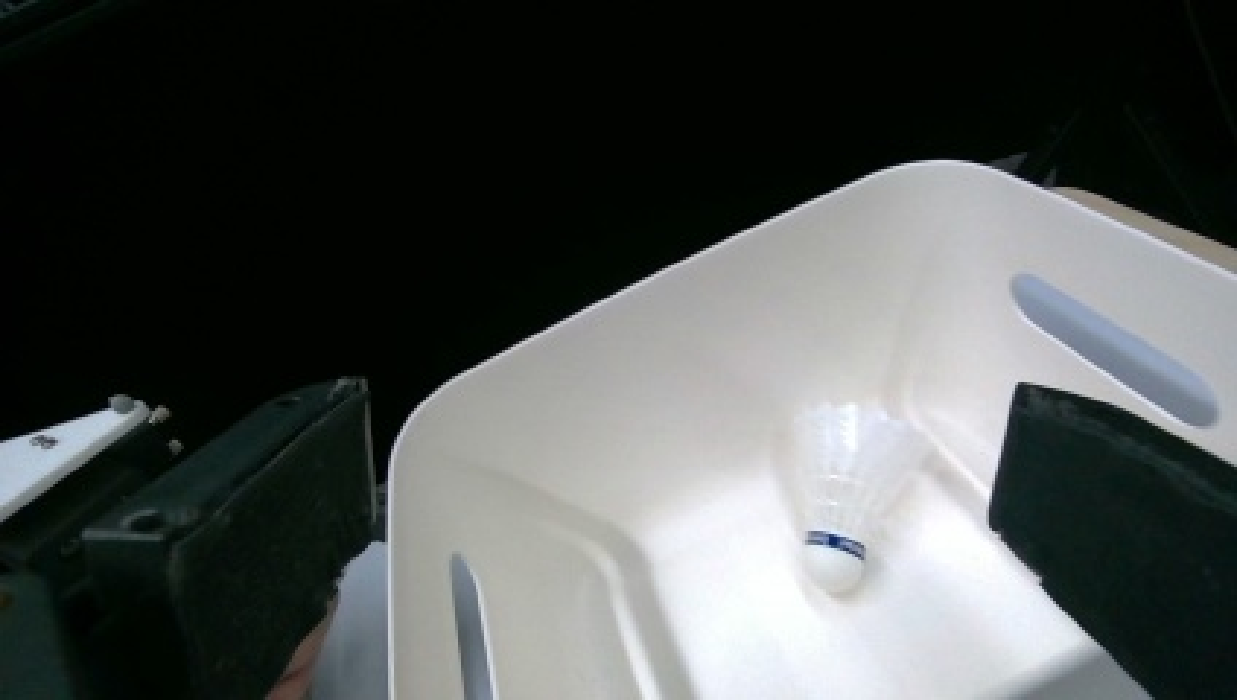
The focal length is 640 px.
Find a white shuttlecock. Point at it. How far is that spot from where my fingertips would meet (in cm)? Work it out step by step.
Where the fingertips would meet: at (667, 386), depth ≈ 11.2 cm
White shuttlecock: at (844, 488), depth ≈ 33.1 cm
Ahead = object depth − fingertip depth = 33.1 − 11.2 = 21.9 cm
Right of the fingertips ≈ 11.0 cm
Down from the fingertips ≈ 6.6 cm
Distance = √(ahead² + right² + down²) = √(21.9² + 11.0² + 6.6²) = 25.4 cm
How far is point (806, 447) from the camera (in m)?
0.347
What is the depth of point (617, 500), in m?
0.330
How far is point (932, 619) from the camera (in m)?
0.275
